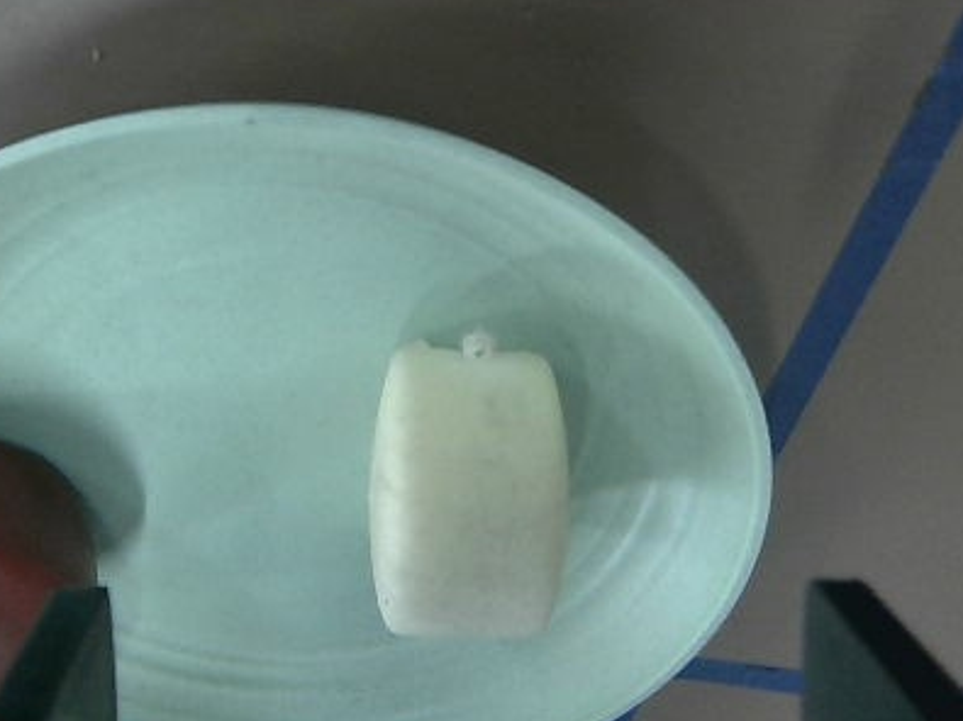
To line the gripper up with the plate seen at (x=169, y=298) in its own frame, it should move 2.0in left and 1.3in up.
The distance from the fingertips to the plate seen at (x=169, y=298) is 3.6in.
